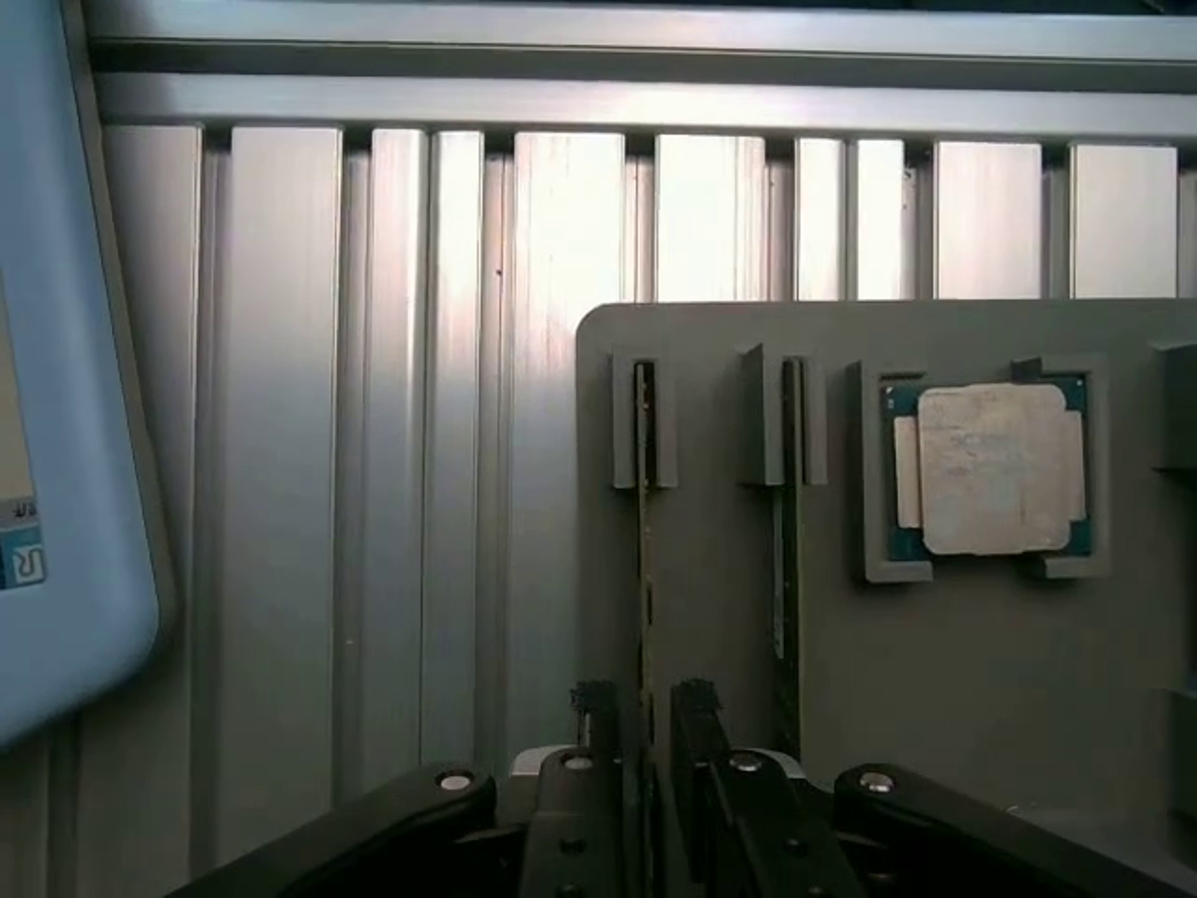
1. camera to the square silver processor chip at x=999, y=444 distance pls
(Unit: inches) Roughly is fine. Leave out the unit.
7
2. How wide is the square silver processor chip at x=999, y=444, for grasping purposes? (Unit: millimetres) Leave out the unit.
43
